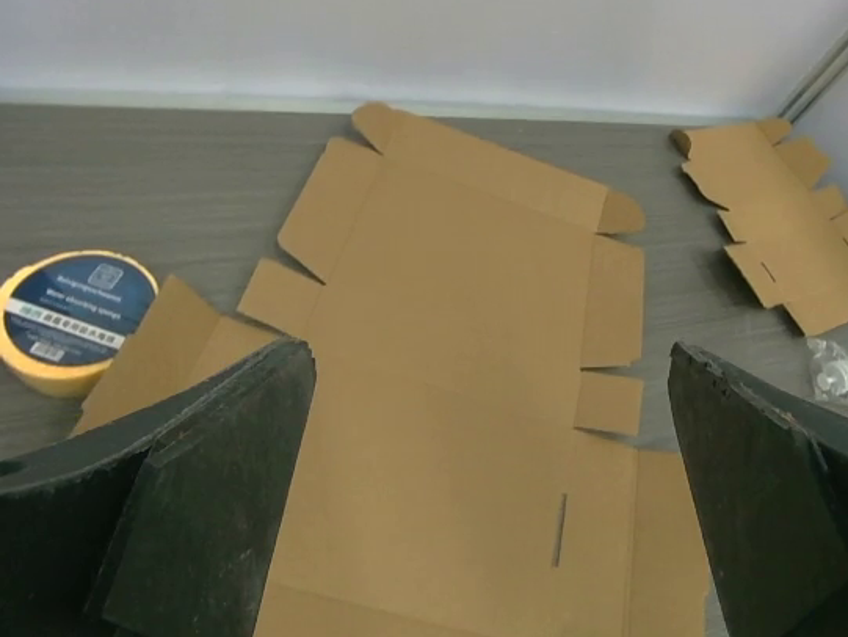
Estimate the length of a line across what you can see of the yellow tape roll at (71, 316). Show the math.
True size ≈ 10.7 cm
Edge pixels: (18, 375), (109, 251)
Size in pixels = √((109 − 18)² + (375 − 251)²) = 154 px
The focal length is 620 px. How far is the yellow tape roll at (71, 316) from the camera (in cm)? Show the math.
Distance from the camera = focal length × true size / size in pixels = 620 × 10.7 / 154 = 43.1 cm
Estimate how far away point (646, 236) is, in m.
0.727
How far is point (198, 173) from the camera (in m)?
0.580
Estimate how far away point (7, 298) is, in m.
0.430
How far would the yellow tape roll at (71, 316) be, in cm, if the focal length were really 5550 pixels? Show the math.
Distance from the camera = focal length × true size / size in pixels = 5550 × 10.7 / 154 = 385.6 cm
